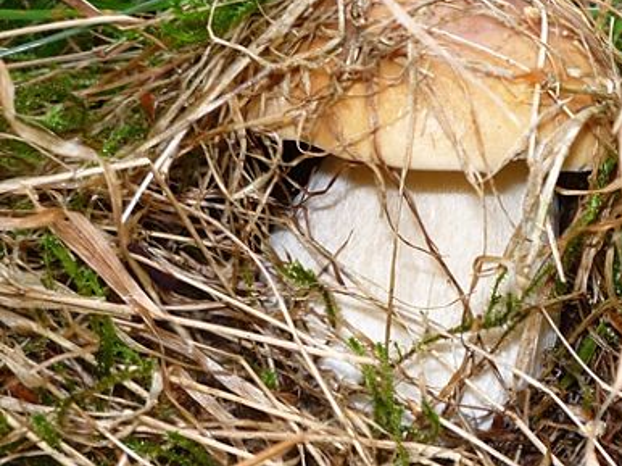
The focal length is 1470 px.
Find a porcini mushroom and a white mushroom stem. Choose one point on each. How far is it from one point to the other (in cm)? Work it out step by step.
Porcini mushroom: pixel (435, 166), depth ≈ 39.8 cm
White mushroom stem: pixel (416, 278), depth ≈ 43.7 cm
Gap in the image plane ≈ 3.4 cm
Depth gap = 43.7 - 39.8 = 3.9 cm
Distance = sqrt(gap in the image plane^2 + depth gap^2) = sqrt(3.4^2 + 3.9^2) = 5.2 cm
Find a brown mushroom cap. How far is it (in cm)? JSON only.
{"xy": [451, 78], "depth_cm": 40.1}
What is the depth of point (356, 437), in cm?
38.5
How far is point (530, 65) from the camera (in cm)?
40.8
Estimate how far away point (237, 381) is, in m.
0.407
